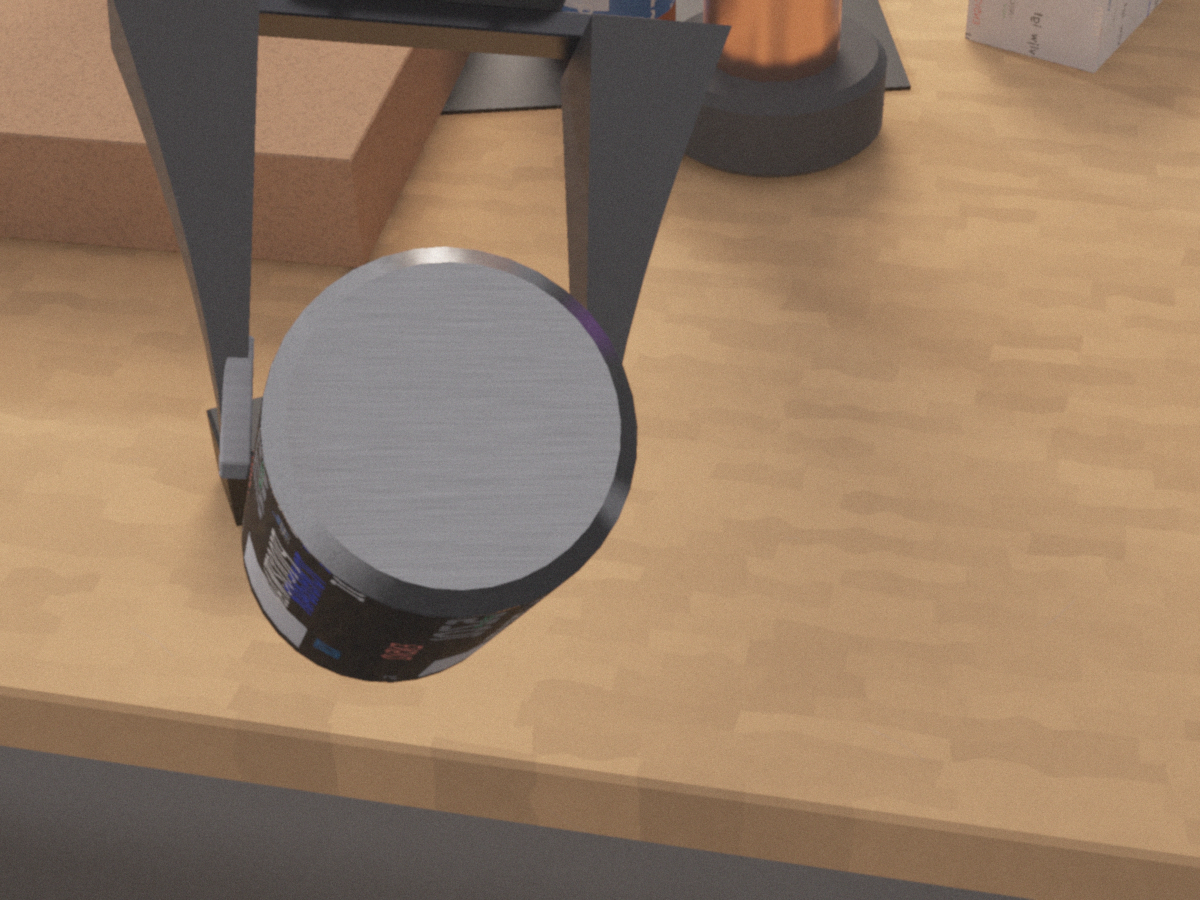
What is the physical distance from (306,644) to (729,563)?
0.224 m

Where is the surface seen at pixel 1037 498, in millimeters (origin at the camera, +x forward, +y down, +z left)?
(630, 16, -144)

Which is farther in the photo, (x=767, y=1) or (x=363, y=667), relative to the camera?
(x=767, y=1)

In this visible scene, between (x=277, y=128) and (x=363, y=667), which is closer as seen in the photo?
(x=363, y=667)

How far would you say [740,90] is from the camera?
76.8 centimetres

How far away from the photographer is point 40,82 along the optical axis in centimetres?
76.0

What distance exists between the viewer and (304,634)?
400mm

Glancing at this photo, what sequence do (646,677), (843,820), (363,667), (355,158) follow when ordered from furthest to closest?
(355,158) → (646,677) → (843,820) → (363,667)

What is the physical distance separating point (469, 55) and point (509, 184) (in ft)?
0.361

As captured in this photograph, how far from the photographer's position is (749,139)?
768 mm

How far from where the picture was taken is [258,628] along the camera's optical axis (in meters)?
0.592

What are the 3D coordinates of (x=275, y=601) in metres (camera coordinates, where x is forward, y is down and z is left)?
(0.398, 0.032, 0.068)

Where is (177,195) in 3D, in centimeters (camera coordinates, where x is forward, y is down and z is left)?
(37.8, -5.0, 8.4)

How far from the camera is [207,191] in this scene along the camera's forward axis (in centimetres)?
38.0

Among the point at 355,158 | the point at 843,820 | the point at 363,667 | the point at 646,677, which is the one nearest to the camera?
the point at 363,667

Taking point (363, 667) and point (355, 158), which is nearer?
point (363, 667)

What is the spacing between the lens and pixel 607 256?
1.298 ft

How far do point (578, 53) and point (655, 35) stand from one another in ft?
0.064

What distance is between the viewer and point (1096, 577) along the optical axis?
1.969ft

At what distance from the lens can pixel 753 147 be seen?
0.770 m

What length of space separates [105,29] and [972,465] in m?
0.405

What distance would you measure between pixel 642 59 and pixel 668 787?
22.7cm

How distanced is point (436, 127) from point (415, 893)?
2.656 feet
